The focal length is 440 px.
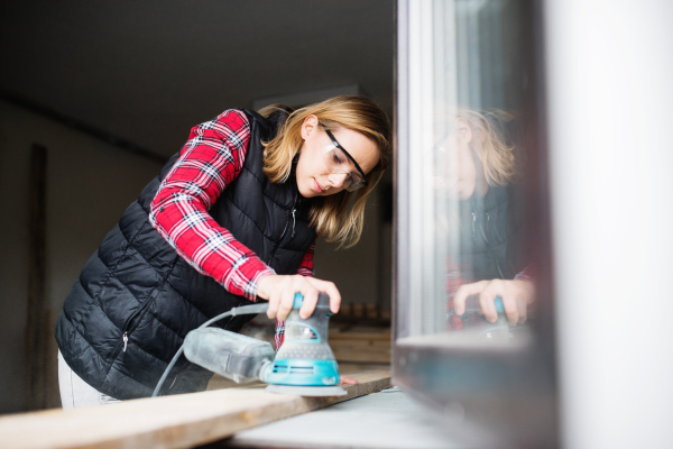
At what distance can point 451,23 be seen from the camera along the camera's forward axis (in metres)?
0.61

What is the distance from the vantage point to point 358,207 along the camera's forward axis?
1.61 meters

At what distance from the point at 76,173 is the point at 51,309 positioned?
140cm

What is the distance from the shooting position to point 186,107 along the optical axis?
425 cm

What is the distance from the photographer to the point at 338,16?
3.02m

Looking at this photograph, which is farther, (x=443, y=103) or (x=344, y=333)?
(x=344, y=333)

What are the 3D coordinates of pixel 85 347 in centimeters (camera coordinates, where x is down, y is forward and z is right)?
(32, 114, -65)

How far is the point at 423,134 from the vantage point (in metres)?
0.66

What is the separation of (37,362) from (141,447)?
4278 mm

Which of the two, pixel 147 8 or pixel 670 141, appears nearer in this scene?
pixel 670 141

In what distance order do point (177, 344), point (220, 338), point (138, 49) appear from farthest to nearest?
point (138, 49), point (177, 344), point (220, 338)

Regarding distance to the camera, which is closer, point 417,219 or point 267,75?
point 417,219

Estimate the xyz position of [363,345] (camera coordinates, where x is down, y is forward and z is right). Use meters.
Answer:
(1.02, 3.72, 0.23)

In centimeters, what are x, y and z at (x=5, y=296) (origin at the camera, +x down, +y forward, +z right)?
(62, 378, -285)

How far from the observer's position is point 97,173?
478 cm

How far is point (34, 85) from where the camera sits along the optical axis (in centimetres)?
381

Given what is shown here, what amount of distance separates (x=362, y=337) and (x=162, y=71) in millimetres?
2831

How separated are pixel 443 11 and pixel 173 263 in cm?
88

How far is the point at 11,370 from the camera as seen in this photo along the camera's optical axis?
3.75 metres

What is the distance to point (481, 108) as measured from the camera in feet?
1.64

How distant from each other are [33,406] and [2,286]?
3.42 ft

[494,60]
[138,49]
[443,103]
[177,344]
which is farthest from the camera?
[138,49]

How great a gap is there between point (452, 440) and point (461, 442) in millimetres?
20
